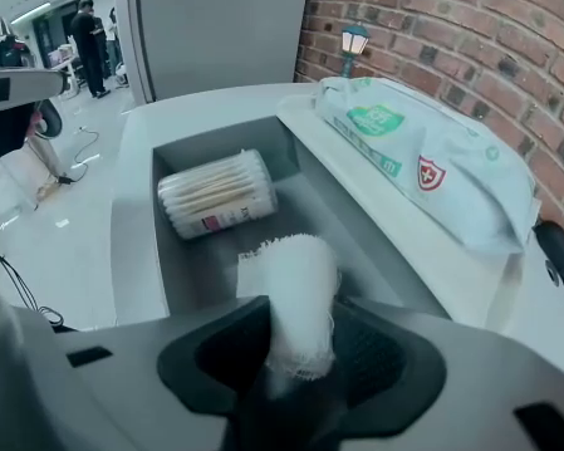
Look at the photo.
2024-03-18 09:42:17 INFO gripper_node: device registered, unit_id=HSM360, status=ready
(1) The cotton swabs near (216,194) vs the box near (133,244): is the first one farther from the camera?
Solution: no
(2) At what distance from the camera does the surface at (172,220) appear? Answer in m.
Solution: 0.124 meters
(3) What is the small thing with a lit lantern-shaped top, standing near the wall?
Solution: A miniature street lamp
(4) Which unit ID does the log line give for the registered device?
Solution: The log line gives the unit ID as HSM360.
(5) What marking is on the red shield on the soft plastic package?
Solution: The red shield has a white cross on it.
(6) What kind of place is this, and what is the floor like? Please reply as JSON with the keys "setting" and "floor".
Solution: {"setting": "indoor room", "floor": "pale and shiny"}
